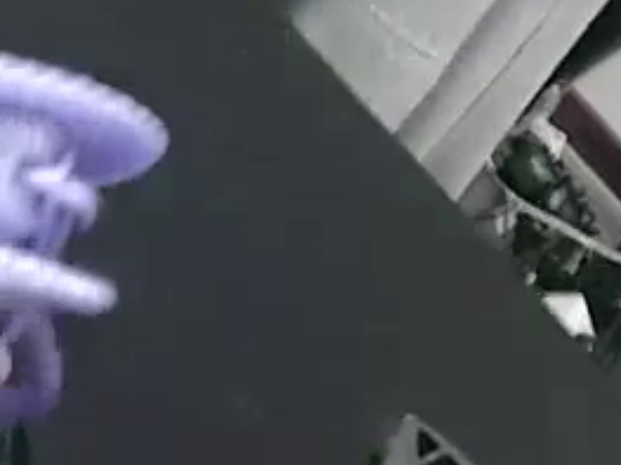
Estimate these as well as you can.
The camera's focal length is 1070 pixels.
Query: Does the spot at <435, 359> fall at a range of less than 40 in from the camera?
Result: yes
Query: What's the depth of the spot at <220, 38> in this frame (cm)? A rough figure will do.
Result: about 48 cm
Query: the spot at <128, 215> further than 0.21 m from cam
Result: yes
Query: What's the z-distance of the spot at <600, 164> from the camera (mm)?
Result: about 1853 mm
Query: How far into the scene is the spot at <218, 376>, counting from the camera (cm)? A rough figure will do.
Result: about 40 cm
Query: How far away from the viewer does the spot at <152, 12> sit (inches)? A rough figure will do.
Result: about 18 in
